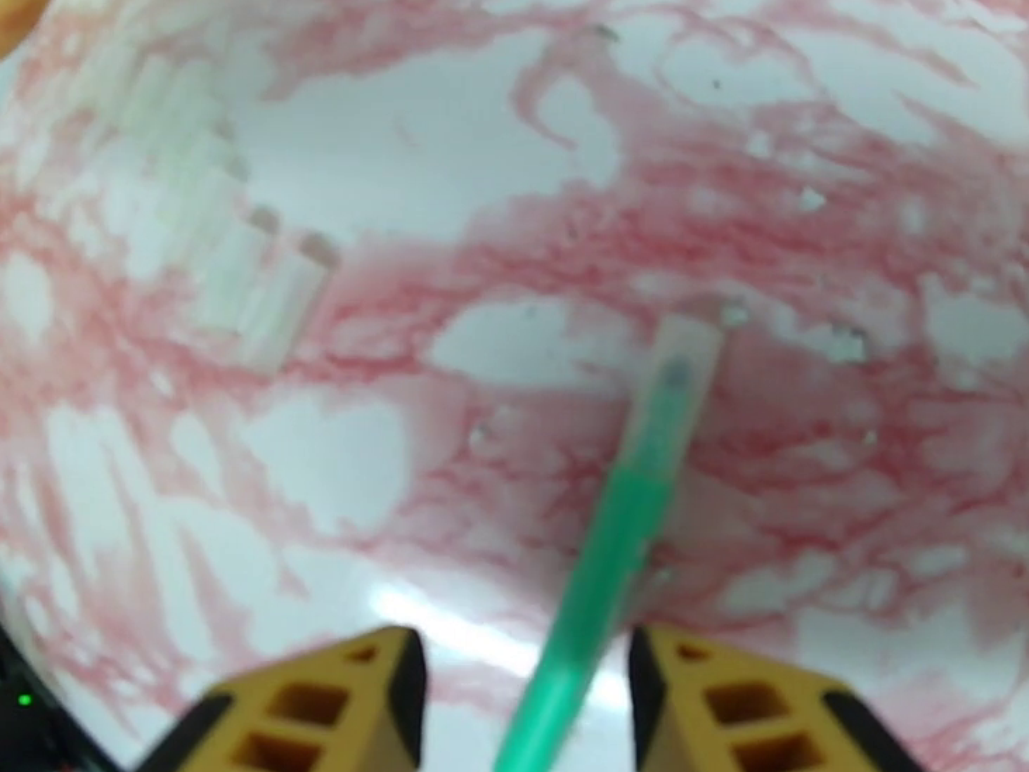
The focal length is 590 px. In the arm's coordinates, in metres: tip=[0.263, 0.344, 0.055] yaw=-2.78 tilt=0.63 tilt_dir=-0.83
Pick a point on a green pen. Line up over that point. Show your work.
Green pen: at (638, 490)
Spot straight below the gripper: (587, 601)
Gap right in the image: about 0.012 m
Gap up in the image: about 0.025 m
Image right, in the arm's axes = (cos(yaw), sin(yaw)) = (cos(-2.78), sin(-2.78)) = (-0.935, -0.354)
Image up, in the arm's axes = (-sin(yaw), cos(yaw)) = (0.354, -0.935)
Move = gap right * image right + gap up * image up = 0.012 * (-0.935, -0.354) + 0.025 * (0.354, -0.935) = (-0.002, -0.028) m
Target = tip + move = (0.263, 0.344) + (-0.002, -0.028) = (0.261, 0.316) m
Length of the move = sqrt((-0.002)^2 + (-0.028)^2) = 0.028 m
Lined up already (within 0.02 m)? 0.028 >= 0.02, so no
